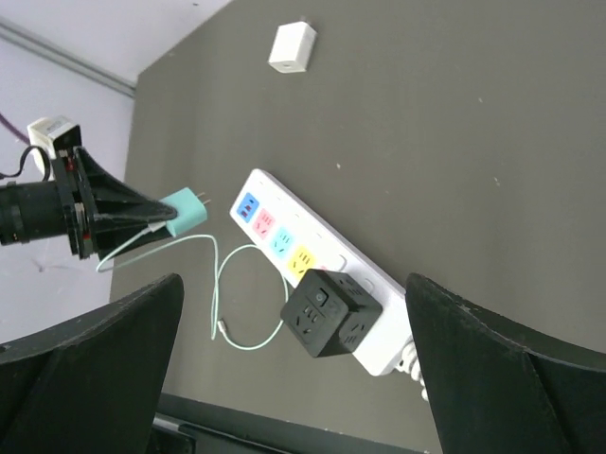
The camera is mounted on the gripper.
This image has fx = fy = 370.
### From the camera's perspective, if the gripper moves sideways to knock the strip at (379, 355) aside, is the gripper side closest to the strip at (379, 355) its left or right?
Right

### Where should a robot be, right or left of the plug at (187, 212), to pull it away from the side edge of the picture it's nearest?
Right

### Would a block dropped immediately to the image-right of the strip at (379, 355) crowd the space between the strip at (379, 355) and the plug at (187, 212)?
No

